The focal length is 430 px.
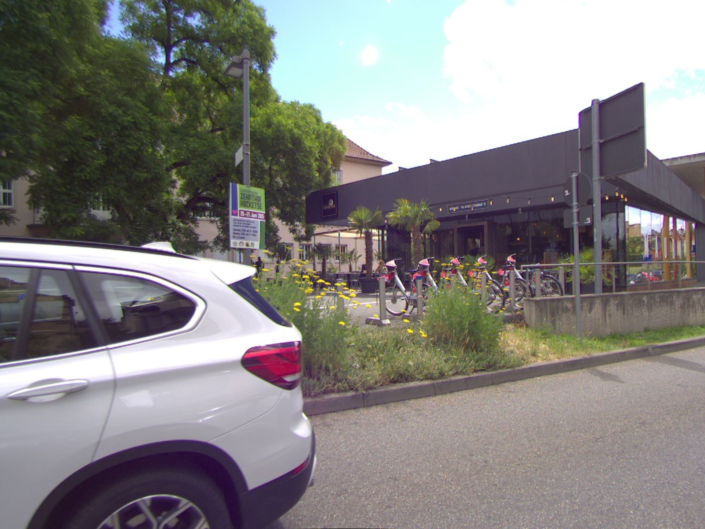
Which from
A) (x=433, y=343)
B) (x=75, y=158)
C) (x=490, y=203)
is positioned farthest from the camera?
(x=490, y=203)

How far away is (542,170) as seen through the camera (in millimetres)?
12468

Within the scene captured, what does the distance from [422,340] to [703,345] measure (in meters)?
6.10

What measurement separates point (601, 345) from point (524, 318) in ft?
4.61

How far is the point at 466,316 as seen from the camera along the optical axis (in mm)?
6221

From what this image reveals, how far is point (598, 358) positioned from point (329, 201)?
13.7m

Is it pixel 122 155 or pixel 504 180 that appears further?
pixel 504 180

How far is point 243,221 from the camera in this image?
599 cm

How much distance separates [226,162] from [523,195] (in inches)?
428

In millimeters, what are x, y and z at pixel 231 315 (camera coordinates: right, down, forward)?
(-764, 310, 2727)

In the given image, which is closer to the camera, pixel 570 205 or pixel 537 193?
pixel 570 205

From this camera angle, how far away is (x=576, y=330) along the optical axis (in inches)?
313

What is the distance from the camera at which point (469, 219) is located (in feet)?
60.4

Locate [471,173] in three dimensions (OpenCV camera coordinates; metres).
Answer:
(3.84, -2.82, 14.05)

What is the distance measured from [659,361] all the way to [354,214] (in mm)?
11058

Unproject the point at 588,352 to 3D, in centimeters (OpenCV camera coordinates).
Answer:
(378, 135, 698)

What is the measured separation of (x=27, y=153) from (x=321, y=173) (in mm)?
13331

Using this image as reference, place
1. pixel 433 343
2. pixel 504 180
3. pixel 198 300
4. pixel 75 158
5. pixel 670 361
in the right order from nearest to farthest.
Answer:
1. pixel 198 300
2. pixel 433 343
3. pixel 670 361
4. pixel 75 158
5. pixel 504 180

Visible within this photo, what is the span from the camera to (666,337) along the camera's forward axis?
27.4 feet

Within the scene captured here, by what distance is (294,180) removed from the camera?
1858cm

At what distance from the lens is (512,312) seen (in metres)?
8.53

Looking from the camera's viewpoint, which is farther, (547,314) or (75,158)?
(75,158)

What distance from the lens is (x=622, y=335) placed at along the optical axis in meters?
8.95
